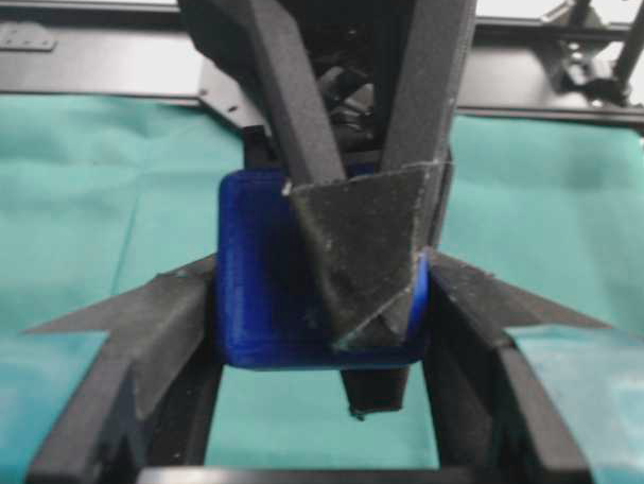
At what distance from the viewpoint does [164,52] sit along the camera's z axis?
2.397ft

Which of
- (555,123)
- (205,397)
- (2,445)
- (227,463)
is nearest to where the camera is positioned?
(2,445)

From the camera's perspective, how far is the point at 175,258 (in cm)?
54.4

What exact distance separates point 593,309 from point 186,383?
0.469 metres

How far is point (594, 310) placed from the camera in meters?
0.535

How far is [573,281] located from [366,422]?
0.710 ft

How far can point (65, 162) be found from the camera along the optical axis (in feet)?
1.989

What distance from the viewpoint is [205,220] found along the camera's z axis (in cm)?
57.2

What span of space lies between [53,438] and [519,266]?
516 mm

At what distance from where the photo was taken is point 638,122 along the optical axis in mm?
678

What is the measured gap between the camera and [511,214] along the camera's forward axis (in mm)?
596

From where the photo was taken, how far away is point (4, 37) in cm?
73.1

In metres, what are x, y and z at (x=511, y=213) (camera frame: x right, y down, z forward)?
(0.167, -0.025, 0.597)

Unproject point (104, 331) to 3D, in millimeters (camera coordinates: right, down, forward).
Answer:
(-33, 14, 103)

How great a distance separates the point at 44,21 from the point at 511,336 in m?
0.784

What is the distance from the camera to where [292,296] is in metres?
0.124

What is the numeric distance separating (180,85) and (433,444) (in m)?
0.438

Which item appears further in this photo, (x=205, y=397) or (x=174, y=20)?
(x=174, y=20)

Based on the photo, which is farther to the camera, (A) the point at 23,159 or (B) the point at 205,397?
(A) the point at 23,159

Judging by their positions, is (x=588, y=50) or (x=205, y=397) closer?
(x=205, y=397)

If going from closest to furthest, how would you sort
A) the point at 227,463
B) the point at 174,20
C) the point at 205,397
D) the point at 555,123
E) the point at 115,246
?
the point at 205,397 → the point at 227,463 → the point at 115,246 → the point at 555,123 → the point at 174,20

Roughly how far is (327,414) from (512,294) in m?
0.357

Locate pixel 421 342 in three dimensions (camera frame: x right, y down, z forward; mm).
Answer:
(19, 19, 131)
